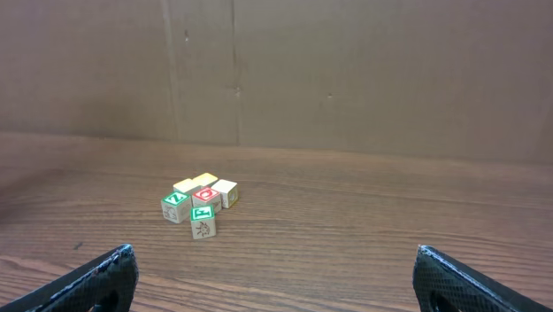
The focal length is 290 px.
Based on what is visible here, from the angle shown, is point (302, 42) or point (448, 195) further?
point (302, 42)

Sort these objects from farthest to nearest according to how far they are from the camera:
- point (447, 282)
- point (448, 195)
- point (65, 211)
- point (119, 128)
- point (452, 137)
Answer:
point (119, 128) → point (452, 137) → point (448, 195) → point (65, 211) → point (447, 282)

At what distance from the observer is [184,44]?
0.578 meters

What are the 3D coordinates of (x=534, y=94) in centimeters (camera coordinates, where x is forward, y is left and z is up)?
(52.2, -47.0, 11.2)

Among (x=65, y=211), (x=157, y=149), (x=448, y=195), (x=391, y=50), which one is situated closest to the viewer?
(x=65, y=211)

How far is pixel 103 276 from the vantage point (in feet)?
0.250

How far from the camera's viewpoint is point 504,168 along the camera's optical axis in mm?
550

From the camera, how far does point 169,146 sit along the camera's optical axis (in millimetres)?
643

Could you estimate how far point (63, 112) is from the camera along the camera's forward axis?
694 mm

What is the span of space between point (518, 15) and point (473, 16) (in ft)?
0.219

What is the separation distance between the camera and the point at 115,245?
360mm

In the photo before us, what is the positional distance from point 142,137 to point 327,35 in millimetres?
477

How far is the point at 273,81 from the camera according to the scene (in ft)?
1.908

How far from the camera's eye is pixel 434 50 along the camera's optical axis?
518mm

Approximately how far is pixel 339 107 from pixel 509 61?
30.3 centimetres

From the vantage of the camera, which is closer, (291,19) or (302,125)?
(291,19)

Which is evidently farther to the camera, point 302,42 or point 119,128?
point 119,128

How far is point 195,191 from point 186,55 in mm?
312

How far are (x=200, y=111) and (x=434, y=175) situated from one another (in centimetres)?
48.9

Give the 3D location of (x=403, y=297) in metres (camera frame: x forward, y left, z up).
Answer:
(0.294, -0.130, -0.145)

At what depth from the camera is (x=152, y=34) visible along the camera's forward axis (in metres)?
0.579

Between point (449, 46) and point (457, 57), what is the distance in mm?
26

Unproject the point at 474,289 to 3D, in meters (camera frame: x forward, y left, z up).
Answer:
(0.067, -0.047, -0.031)
